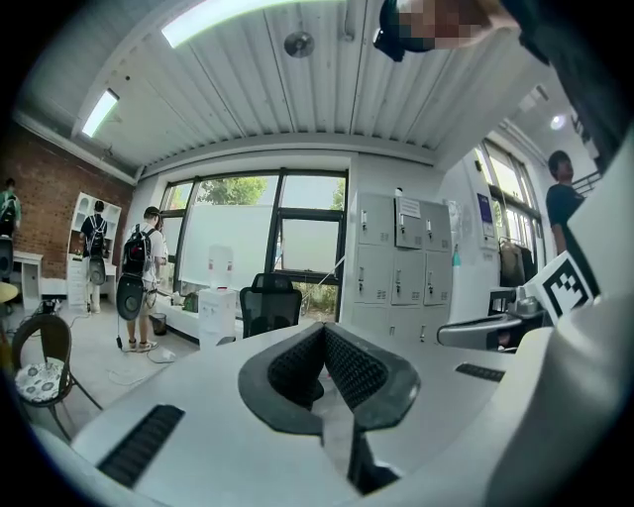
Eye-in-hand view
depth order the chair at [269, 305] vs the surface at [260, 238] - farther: the surface at [260, 238]
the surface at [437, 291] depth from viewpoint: 103.8 cm
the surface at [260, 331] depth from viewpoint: 101.6 cm
